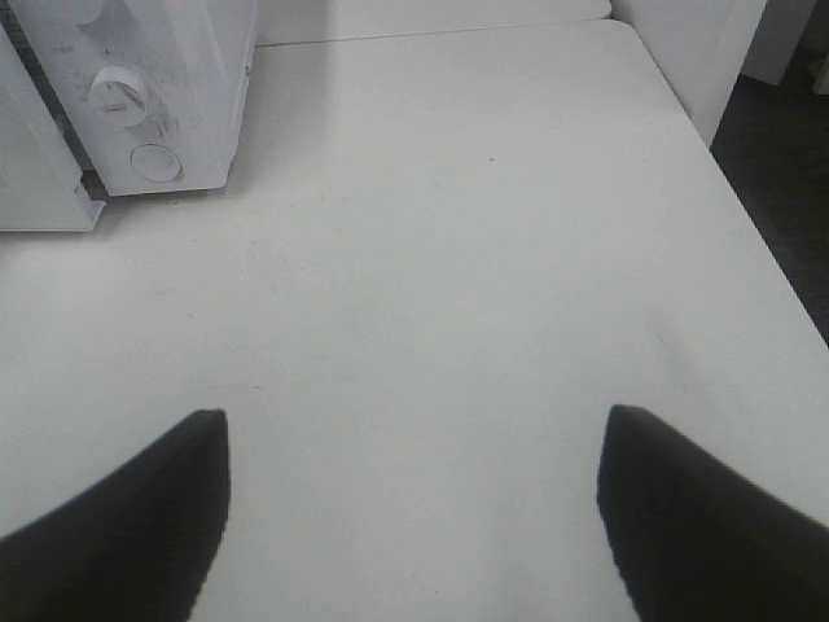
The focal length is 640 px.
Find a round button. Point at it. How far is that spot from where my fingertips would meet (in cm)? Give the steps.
Where the fingertips would meet: pixel (415, 453), depth ~ 12.0 cm
Round button: pixel (157, 162), depth ~ 49.3 cm
Ahead = object depth - fingertip depth = 49.3 - 12.0 = 37.3 cm
Right of the fingertips ~ -19.5 cm
Down from the fingertips ~ -12.5 cm
Distance = sqrt(ahead**2 + right**2 + down**2) = sqrt(37.3**2 + (-19.5)**2 + (-12.5)**2) = 43.9 cm
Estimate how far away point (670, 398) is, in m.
0.397
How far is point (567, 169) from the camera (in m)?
0.544
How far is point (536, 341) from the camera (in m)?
0.428
